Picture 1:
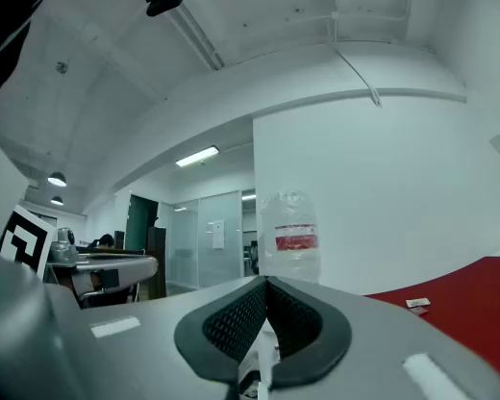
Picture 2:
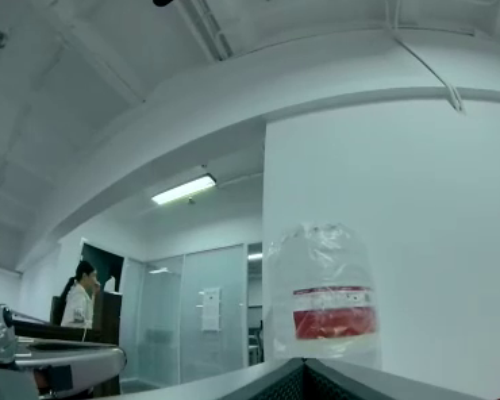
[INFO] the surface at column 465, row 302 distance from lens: 34 centimetres
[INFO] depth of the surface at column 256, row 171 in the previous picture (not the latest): 101 centimetres
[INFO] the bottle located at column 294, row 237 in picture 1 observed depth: 53 centimetres
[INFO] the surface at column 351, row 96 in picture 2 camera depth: 97 centimetres
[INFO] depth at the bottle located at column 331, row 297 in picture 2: 32 centimetres
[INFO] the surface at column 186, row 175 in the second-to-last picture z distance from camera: 405 centimetres
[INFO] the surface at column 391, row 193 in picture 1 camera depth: 61 centimetres
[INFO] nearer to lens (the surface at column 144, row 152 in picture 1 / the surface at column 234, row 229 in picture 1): the surface at column 144, row 152 in picture 1
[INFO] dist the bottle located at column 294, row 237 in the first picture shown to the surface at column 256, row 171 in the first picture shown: 61 centimetres
